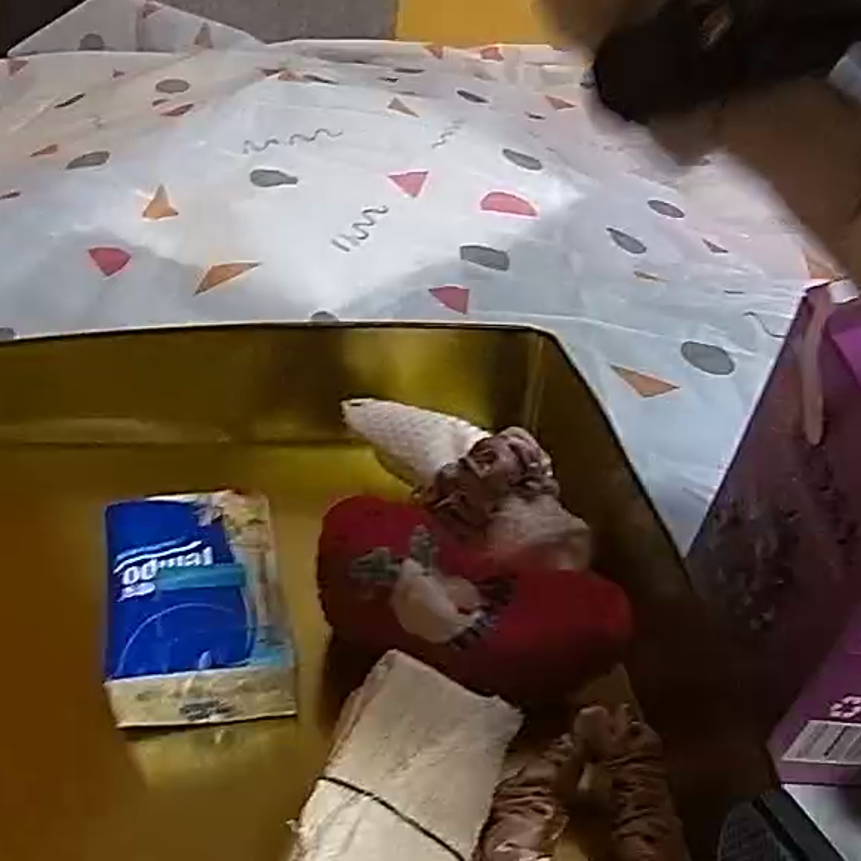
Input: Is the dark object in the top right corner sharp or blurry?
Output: Blurry
Input: how wide the blue tissue pack located at [190, 611] is?
Output: 5.2 cm
Input: So how far away from us is the object located at [470, 603] in this picture?
Output: 25.5 cm
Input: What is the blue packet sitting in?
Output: It is sitting in a shiny gold tray.
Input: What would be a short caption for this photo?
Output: Assorted items in a gold tray
